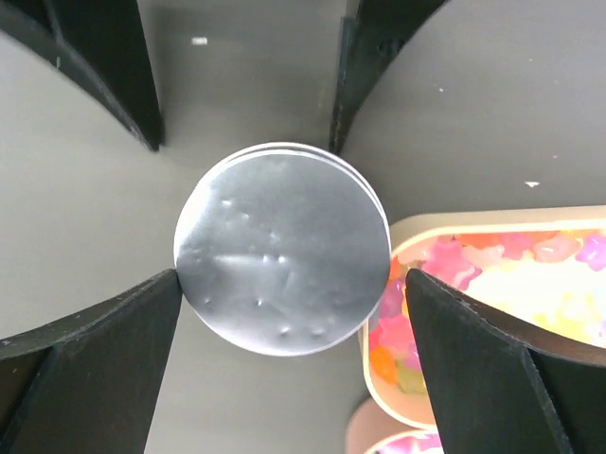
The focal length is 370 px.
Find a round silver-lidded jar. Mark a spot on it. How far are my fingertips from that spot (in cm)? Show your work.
Where the fingertips would meet: pixel (293, 280), depth ≈ 14.9 cm
Round silver-lidded jar: pixel (282, 248), depth ≈ 13.5 cm
Forward = object depth − fingertip depth = 13.5 − 14.9 = -1.4 cm
Right of the fingertips ≈ -0.4 cm
Down from the fingertips ≈ -1.4 cm
Total distance = √(forward² + right² + down²) = √((-1.4)² + (-0.4)² + (-1.4)²) = 2.0 cm
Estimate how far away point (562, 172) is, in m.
0.191
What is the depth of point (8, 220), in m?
0.205
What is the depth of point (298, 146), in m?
0.130
